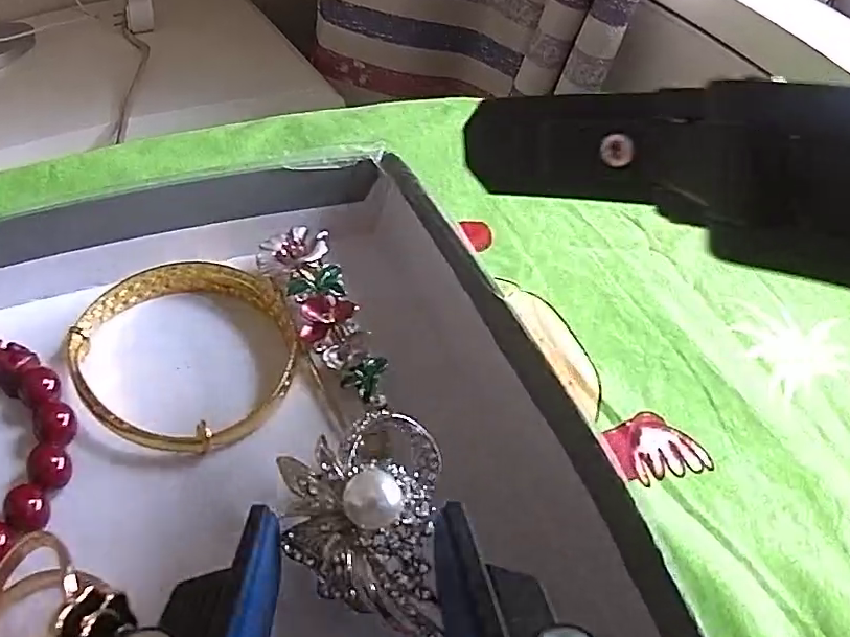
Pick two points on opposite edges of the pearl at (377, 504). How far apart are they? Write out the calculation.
Physical span ≈ 1.2 cm
Opposite edges: (350, 477), (395, 521)
Span in the image = √((395 − 350)² + (521 − 477)²) = 63 px
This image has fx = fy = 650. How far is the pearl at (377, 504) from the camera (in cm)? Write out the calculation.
Depth = focal length × physical span / span in the image = 650 × 1.2 / 63 = 12.4 cm
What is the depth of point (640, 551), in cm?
11.8
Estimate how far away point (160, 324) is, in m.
0.18
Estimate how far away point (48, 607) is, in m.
0.12
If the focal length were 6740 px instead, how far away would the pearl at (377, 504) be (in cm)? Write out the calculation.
Depth = focal length × physical span / span in the image = 6740 × 1.2 / 63 = 128.4 cm
